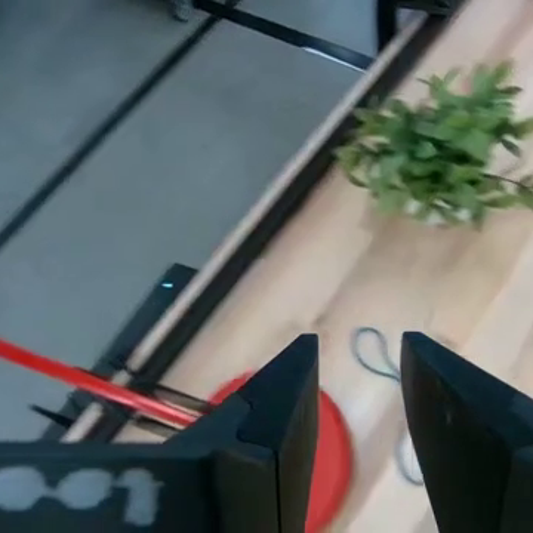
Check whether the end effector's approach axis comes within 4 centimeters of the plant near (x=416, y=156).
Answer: Nope.
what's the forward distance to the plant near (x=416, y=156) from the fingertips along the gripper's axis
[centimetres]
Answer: 29.7 centimeters.
